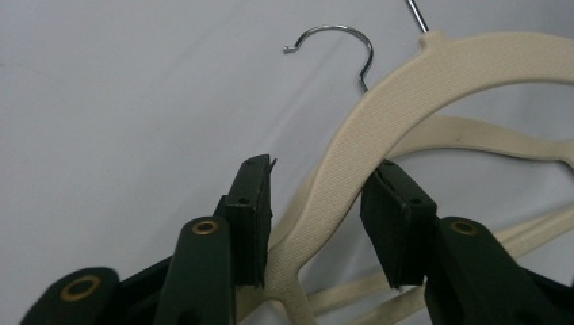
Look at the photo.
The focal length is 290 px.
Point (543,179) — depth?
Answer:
5.4 in
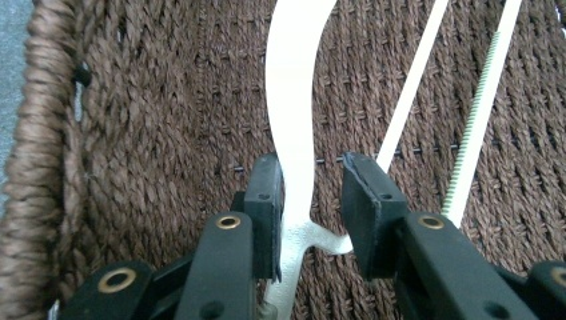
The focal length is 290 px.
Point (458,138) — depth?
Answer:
7.1 in
